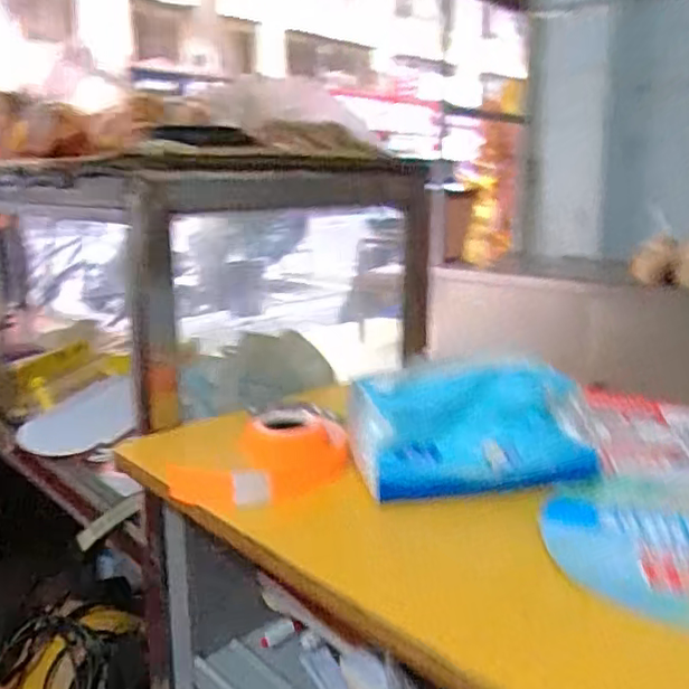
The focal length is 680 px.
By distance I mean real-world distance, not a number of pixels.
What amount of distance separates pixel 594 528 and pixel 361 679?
0.17 m

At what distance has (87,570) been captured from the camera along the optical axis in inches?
55.14

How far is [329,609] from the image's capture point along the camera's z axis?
13.73 inches

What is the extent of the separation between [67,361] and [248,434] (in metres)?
0.64

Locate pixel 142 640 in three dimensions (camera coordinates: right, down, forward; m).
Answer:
(-0.303, 0.445, 1.019)

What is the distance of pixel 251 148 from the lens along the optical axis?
2.002 feet

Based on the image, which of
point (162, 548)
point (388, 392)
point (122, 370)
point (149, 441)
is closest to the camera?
point (388, 392)

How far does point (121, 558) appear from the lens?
4.412 feet

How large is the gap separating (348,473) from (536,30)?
2.54m

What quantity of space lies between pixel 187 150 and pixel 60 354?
583mm

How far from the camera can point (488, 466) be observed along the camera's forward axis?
0.45 meters

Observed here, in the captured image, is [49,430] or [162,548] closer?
[162,548]

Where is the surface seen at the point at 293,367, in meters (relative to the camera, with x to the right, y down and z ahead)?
(-0.058, 0.026, 0.770)

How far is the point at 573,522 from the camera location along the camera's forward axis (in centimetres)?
40.5

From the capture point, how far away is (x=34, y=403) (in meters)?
0.95

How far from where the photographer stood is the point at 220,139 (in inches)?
23.77

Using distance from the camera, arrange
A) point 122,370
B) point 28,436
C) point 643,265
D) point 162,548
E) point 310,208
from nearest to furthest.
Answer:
point 162,548
point 310,208
point 28,436
point 122,370
point 643,265

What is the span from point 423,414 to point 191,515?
0.543 feet

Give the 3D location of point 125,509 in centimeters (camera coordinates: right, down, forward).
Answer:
(-20.4, 15.4, 63.4)

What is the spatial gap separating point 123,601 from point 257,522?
834 mm

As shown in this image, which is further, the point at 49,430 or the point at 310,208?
the point at 49,430

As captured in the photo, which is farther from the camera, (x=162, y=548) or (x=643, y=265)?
(x=643, y=265)

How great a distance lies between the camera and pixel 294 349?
0.73 meters
